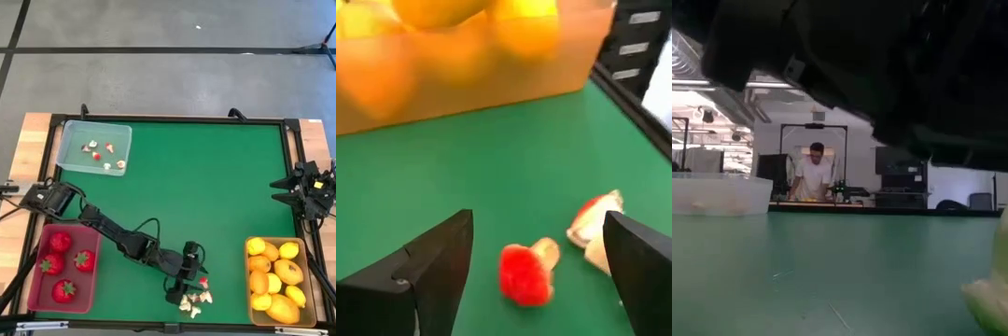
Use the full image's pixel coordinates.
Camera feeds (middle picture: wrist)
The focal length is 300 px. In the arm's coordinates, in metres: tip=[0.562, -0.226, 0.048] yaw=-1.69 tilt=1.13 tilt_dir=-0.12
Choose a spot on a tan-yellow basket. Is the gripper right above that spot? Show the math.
Tan-yellow basket: at (426, 84)
Going straight down, the gripper lands at: (536, 265)
Offset right in the picture: about -0.069 m
Offset up in the picture: about 0.125 m
Picture right, in the arm's axes = (cos(yaw), sin(yaw)) = (cos(-1.69), sin(-1.69)) = (-0.119, -0.993)
Picture up, in the arm's axes = (-sin(yaw), cos(yaw)) = (0.993, -0.119)
Move = offset right * picture right + offset up * picture up = -0.069 * (-0.119, -0.993) + 0.125 * (0.993, -0.119) = (0.132, 0.054) m
New position = tip + move = (0.562, -0.226) + (0.132, 0.054) = (0.694, -0.172) m
Length of the move = sqrt(0.132^2 + 0.054^2) = 0.143 m
Lined up (within 0.02 m)? 0.143 >= 0.02, so no
